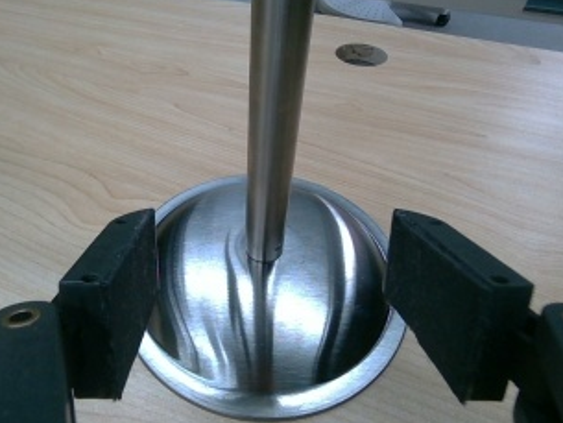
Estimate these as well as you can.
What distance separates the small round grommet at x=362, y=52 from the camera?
0.398 m
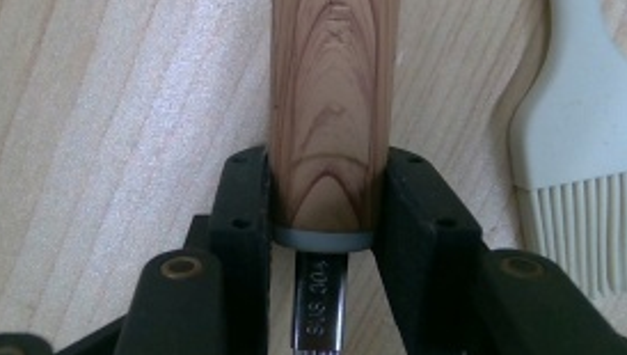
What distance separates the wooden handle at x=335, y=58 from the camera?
0.079 m
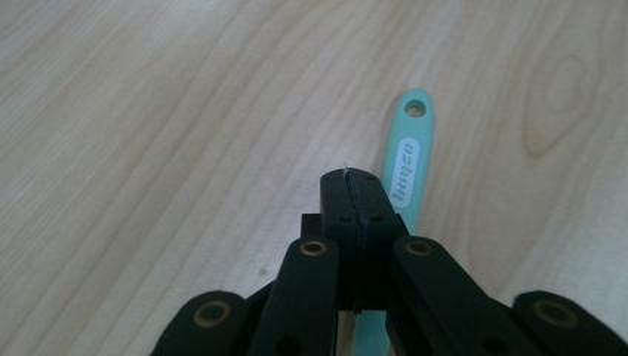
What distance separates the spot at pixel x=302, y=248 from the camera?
0.072 m
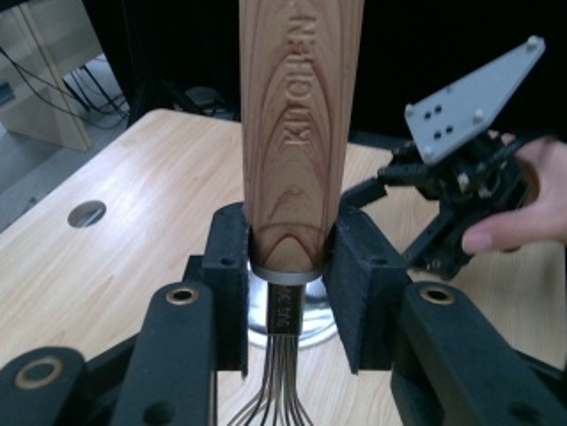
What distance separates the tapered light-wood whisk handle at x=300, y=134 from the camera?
0.082 m
